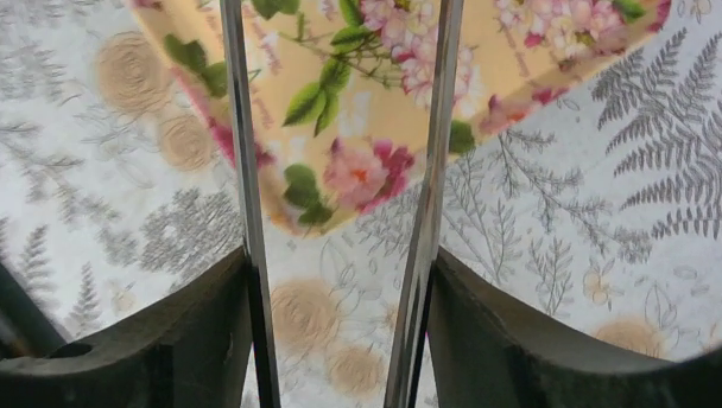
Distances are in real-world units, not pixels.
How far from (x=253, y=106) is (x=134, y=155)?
6.5 cm

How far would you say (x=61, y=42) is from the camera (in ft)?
0.781

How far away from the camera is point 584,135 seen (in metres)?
0.258

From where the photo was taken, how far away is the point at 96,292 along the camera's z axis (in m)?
0.261

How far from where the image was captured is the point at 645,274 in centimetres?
27.2

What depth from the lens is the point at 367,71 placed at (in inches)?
9.57

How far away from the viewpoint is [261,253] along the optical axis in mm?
257

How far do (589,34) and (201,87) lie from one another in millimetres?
186

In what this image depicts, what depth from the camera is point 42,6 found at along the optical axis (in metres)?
0.235

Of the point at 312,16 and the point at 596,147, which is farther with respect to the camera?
the point at 596,147

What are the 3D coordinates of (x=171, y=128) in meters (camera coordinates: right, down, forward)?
(-0.093, -0.037, 0.248)

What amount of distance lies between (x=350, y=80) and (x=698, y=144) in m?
0.178

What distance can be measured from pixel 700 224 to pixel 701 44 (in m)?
0.090

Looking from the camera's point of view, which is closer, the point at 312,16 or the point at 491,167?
the point at 312,16

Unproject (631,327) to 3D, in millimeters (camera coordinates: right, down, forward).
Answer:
(143, 66, 277)

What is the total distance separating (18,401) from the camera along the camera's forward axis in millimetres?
44

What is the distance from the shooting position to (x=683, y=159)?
262 millimetres

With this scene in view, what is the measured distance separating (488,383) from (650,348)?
0.802 feet

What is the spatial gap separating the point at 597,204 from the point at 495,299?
190 millimetres

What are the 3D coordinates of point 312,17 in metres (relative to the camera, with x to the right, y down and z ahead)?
(-0.023, -0.087, 0.237)

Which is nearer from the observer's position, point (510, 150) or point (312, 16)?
point (312, 16)
